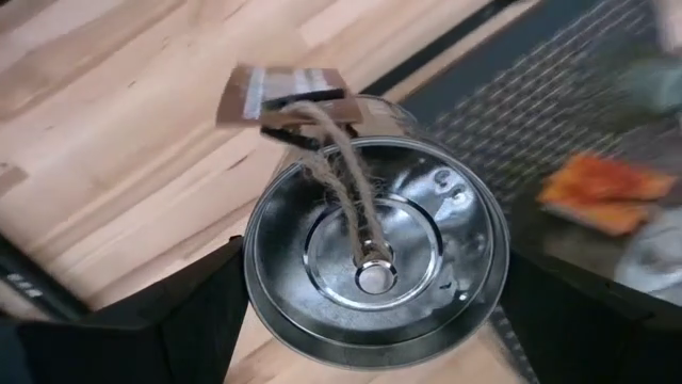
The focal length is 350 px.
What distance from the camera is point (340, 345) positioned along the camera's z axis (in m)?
0.102

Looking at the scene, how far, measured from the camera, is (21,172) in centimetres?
30.5

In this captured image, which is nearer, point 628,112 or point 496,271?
point 496,271

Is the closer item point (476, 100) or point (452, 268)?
point (452, 268)

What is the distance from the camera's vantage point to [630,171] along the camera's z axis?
187 millimetres

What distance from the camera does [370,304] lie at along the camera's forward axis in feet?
0.325

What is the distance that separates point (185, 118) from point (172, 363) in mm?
301

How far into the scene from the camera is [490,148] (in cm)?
24.0

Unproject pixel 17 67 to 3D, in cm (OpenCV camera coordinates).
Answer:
(-27.2, -10.6, 28.5)

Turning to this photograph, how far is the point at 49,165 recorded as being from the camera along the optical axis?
308mm

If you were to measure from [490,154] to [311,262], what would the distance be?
0.619 ft

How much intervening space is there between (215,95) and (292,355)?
0.997 feet

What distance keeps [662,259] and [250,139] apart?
0.315 meters

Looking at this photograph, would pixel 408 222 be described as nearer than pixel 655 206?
Yes

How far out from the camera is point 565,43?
0.753ft

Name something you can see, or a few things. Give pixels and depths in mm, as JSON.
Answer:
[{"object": "silvery metal holder", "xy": [375, 280], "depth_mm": 91}]

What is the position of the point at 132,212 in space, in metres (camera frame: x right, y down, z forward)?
(-0.205, 0.017, 0.333)

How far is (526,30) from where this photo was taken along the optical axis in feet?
0.729
